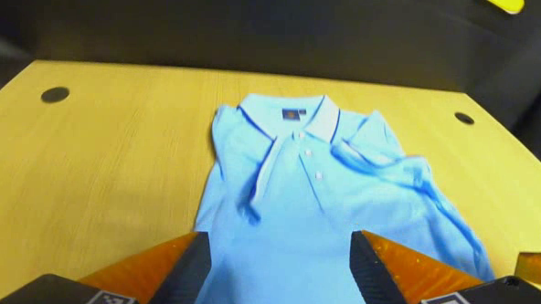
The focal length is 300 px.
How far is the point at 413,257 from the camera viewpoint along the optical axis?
0.108 metres

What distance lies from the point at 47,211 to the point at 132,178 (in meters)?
0.111

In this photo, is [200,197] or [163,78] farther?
[163,78]

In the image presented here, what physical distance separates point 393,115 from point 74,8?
60.7 centimetres

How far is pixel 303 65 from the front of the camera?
52.5 centimetres

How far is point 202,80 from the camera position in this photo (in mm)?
489

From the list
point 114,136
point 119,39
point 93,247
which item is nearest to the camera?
point 93,247

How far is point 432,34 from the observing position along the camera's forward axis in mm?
469

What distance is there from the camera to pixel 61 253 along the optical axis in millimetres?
209

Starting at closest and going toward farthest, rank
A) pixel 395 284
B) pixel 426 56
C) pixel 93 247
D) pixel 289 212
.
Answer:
1. pixel 395 284
2. pixel 93 247
3. pixel 289 212
4. pixel 426 56

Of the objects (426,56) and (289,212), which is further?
(426,56)

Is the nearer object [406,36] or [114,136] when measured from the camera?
[114,136]

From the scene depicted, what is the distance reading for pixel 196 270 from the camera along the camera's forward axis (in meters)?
0.123

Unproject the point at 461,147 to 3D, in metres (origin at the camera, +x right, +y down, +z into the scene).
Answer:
(0.331, 0.004, 0.434)

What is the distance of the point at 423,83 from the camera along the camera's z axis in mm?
581

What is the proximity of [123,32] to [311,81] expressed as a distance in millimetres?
367

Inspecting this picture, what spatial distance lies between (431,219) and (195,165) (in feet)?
0.944

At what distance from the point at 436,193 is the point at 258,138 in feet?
0.804

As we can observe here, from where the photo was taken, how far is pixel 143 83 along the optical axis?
0.453m

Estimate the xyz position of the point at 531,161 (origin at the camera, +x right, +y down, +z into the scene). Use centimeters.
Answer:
(53.5, 5.3, 42.8)

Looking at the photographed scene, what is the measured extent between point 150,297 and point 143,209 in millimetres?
208

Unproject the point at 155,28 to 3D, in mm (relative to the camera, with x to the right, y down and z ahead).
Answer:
(-200, -230, 429)

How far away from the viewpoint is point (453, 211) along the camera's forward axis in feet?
1.001
